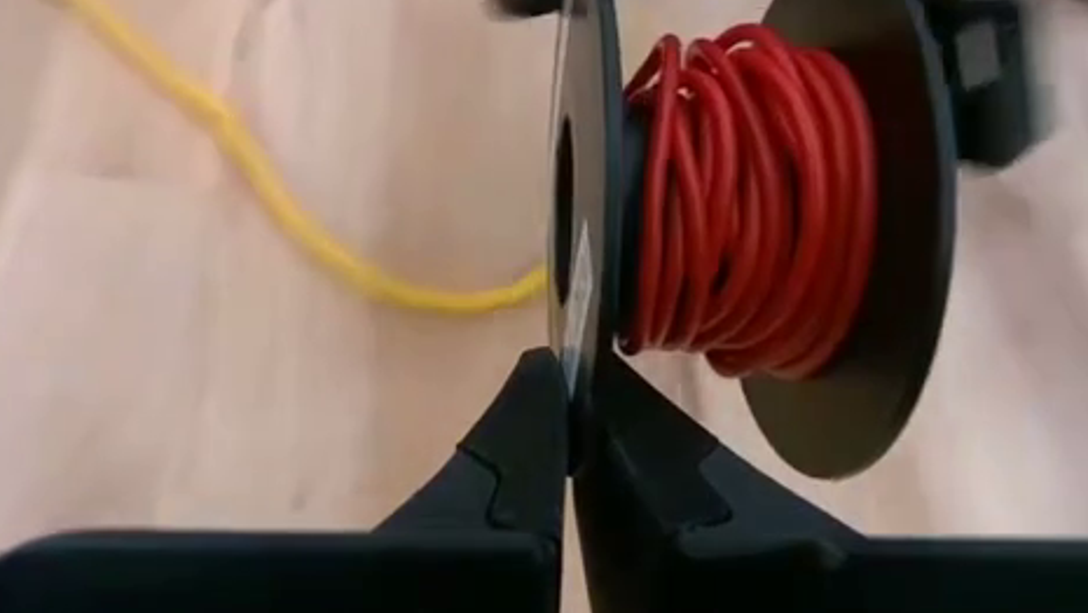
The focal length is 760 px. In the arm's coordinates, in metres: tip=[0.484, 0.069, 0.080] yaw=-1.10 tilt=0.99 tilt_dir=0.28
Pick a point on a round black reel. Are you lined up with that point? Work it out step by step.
Round black reel: at (845, 8)
Where the gripper would land if it went straight down: (569, 383)
Gap right in the picture ≈ 0.024 m
Gap up in the picture ≈ 0.037 m
Picture right, in the arm's axes = (cos(yaw), sin(yaw)) = (cos(-1.10), sin(-1.10)) = (0.454, -0.891)
Picture up, in the arm's axes = (-sin(yaw), cos(yaw)) = (0.891, 0.454)
Move = gap right * picture right + gap up * picture up = 0.024 * (0.454, -0.891) + 0.037 * (0.891, 0.454) = (0.044, -0.005) m
Goal = tip + move = (0.484, 0.069) + (0.044, -0.005) = (0.528, 0.064) m
Distance to move = sqrt(0.044^2 + (-0.005)^2) = 0.044 m
Lined up (within 0.02 m)? 0.044 >= 0.02, so no
